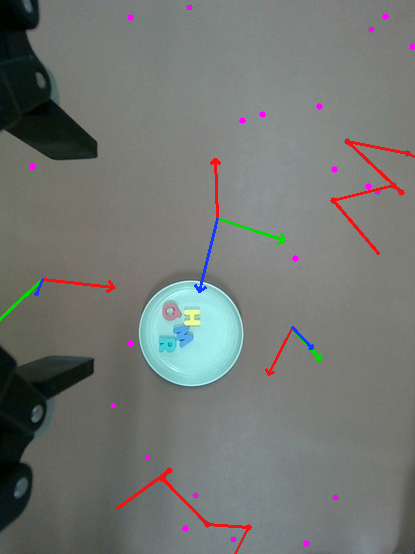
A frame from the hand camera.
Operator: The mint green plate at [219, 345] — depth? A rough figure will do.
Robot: 65 centimeters.
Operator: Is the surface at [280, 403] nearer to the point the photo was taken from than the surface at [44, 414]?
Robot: No.
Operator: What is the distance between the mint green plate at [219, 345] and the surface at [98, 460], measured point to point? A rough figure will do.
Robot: 34 centimeters.
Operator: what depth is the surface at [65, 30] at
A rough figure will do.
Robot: 68 centimeters.
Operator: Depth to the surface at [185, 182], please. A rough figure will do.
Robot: 66 centimeters.
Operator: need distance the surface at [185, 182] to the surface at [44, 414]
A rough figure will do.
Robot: 60 centimeters.
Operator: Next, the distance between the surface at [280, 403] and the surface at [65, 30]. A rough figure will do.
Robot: 87 centimeters.
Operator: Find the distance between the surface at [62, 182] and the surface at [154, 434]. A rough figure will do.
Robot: 54 centimeters.
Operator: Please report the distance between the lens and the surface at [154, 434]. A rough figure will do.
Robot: 66 centimeters.
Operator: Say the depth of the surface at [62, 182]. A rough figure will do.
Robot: 68 centimeters.
